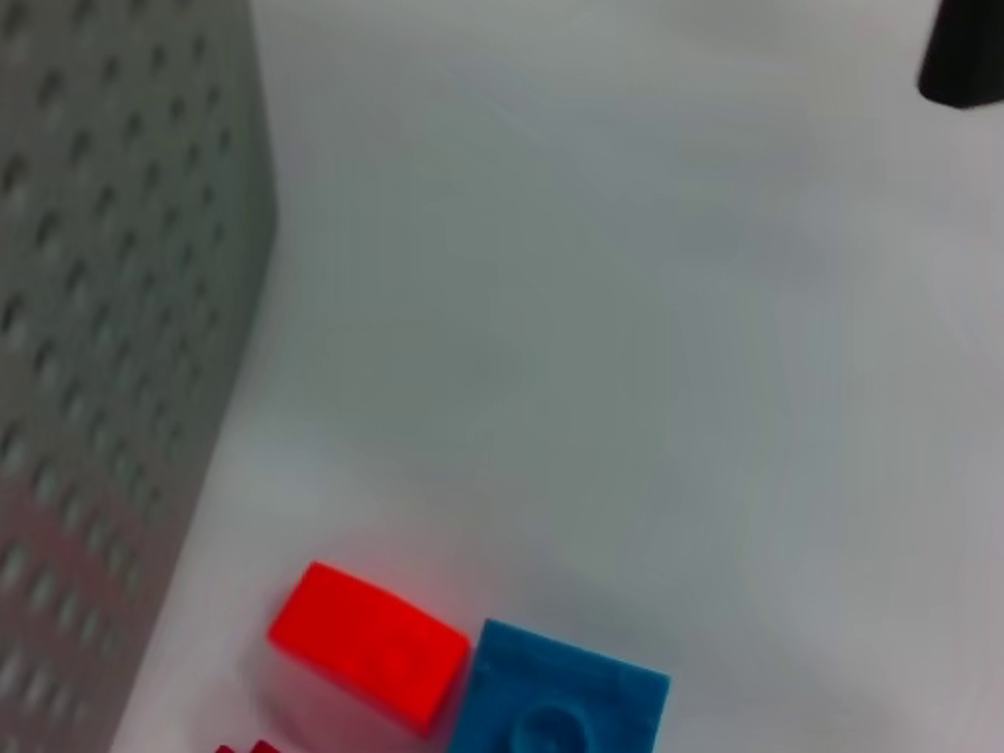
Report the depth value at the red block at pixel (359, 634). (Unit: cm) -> 19.6 cm
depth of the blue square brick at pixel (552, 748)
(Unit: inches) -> 7.7 in
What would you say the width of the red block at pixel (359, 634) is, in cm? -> 1.7 cm
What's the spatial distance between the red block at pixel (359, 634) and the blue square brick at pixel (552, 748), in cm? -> 3.6 cm
